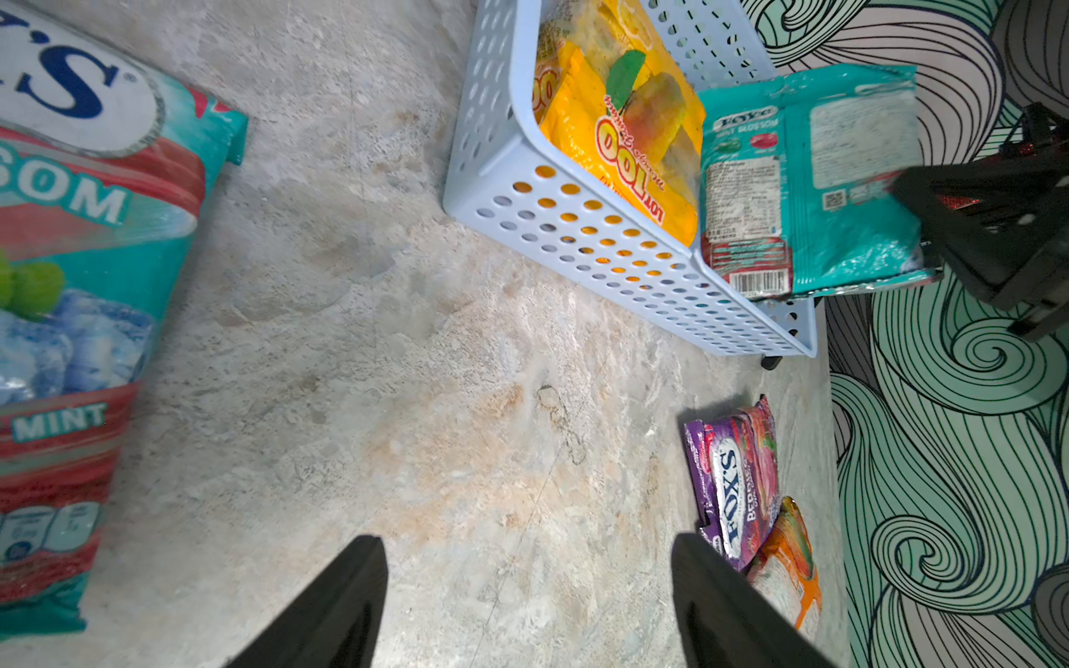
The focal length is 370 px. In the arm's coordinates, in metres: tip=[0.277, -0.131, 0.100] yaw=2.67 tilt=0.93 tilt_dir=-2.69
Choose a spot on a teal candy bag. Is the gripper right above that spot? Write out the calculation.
Teal candy bag: at (810, 137)
Going straight down, the gripper lands at: (394, 500)
Gap right in the picture: about 0.255 m
Gap up in the picture: about 0.231 m
Picture right, in the arm's axes = (cos(yaw), sin(yaw)) = (cos(2.67), sin(2.67)) = (-0.891, 0.454)
Picture up, in the arm's axes = (-sin(yaw), cos(yaw)) = (-0.454, -0.891)
Move = gap right * picture right + gap up * picture up = 0.255 * (-0.891, 0.454) + 0.231 * (-0.454, -0.891) = (-0.332, -0.090) m
Goal = tip + move = (0.277, -0.131) + (-0.332, -0.090) = (-0.055, -0.221) m
Distance to move = sqrt((-0.332)^2 + (-0.090)^2) = 0.344 m
Lined up (within 0.02 m)? 0.344 >= 0.02, so no
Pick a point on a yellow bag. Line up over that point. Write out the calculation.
Yellow bag: at (618, 107)
Going straight down, the gripper lands at: (394, 500)
Gap right in the picture: about 0.103 m
Gap up in the picture: about 0.213 m
Picture right, in the arm's axes = (cos(yaw), sin(yaw)) = (cos(2.67), sin(2.67)) = (-0.891, 0.454)
Picture up, in the arm's axes = (-sin(yaw), cos(yaw)) = (-0.454, -0.891)
Move = gap right * picture right + gap up * picture up = 0.103 * (-0.891, 0.454) + 0.213 * (-0.454, -0.891) = (-0.188, -0.143) m
Goal = tip + move = (0.277, -0.131) + (-0.188, -0.143) = (0.089, -0.274) m
Distance to move = sqrt((-0.188)^2 + (-0.143)^2) = 0.236 m
Lined up before the move (within 0.02 m)? 0.236 >= 0.02, so no
